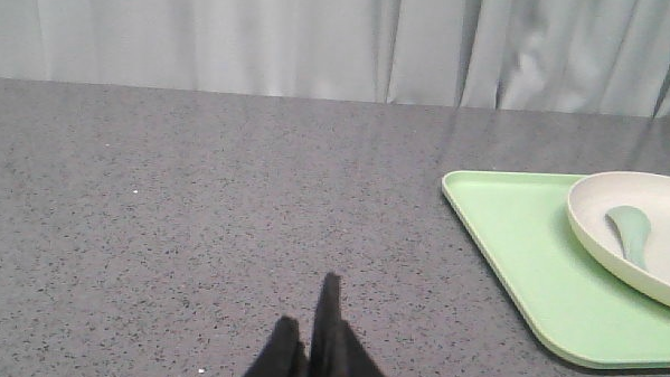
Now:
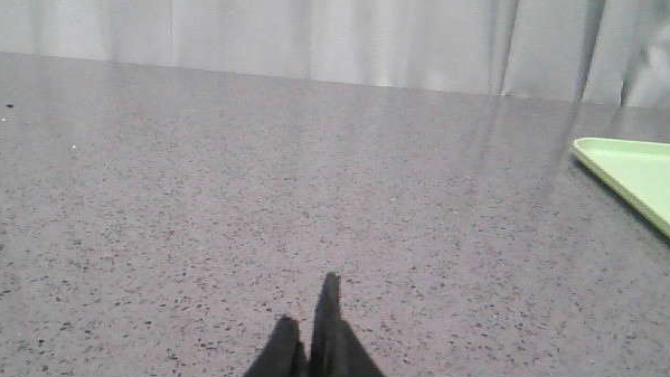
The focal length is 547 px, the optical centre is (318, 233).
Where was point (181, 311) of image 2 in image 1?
out of view
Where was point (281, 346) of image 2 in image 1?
on the gripper
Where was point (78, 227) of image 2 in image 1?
out of view
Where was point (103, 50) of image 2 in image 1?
out of view
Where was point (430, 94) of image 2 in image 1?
[318, 103]
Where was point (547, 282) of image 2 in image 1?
[398, 367]
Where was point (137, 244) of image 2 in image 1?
[6, 367]
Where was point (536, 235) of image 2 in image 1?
[396, 305]
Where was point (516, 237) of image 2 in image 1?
[378, 310]
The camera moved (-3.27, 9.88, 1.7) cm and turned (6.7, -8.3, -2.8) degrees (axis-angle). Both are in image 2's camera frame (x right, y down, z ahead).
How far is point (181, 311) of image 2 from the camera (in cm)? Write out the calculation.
Same point in image 1: out of view, so can't triangulate
Depth ≈ 25.3 cm
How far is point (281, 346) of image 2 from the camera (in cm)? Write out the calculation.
Same point in image 1: it moves with the camera, so can't triangulate
Depth ≈ 10.6 cm
